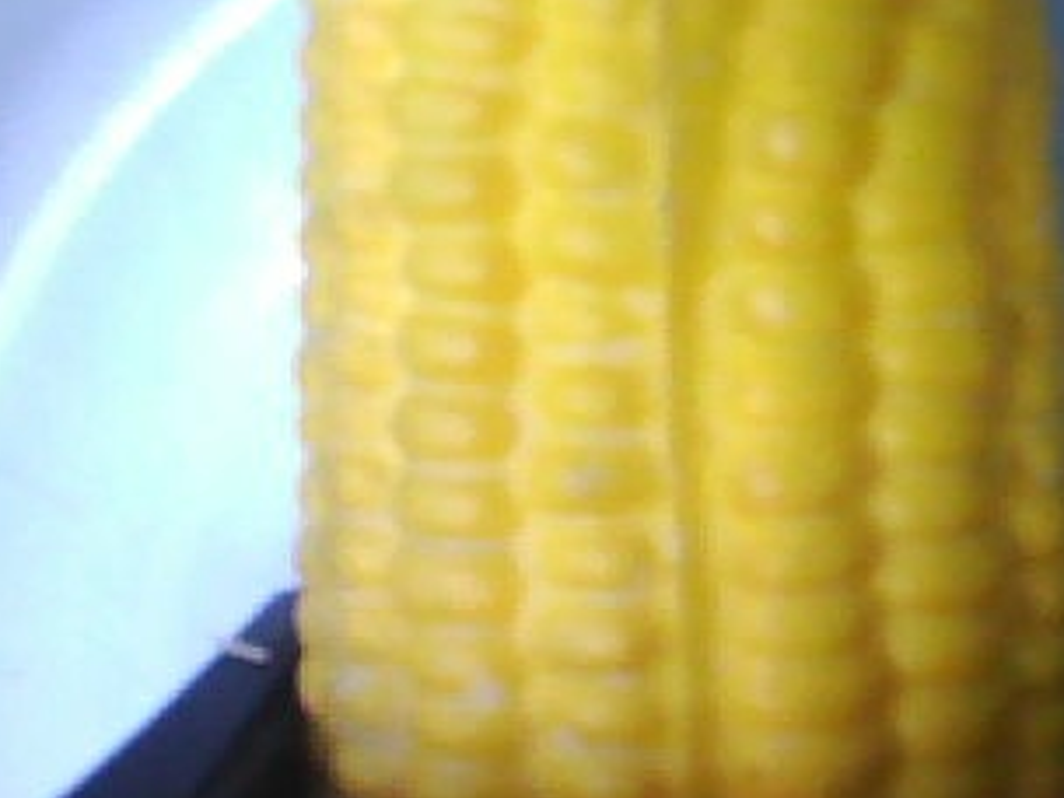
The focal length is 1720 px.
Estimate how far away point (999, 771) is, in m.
0.09
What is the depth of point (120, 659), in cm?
15.1
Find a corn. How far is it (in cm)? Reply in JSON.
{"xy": [705, 666], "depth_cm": 8.4}
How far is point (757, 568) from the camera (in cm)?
8.5
